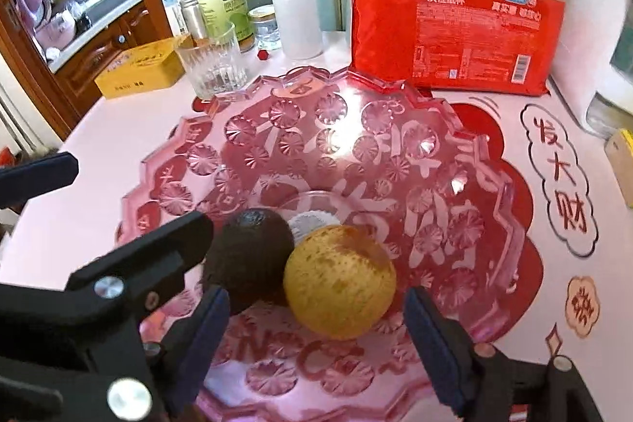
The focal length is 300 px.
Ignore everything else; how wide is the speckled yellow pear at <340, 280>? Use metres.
0.063
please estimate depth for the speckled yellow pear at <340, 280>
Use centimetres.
14.8
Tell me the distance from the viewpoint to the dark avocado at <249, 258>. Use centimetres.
17.7
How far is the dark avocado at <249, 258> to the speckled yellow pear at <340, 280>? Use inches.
2.4
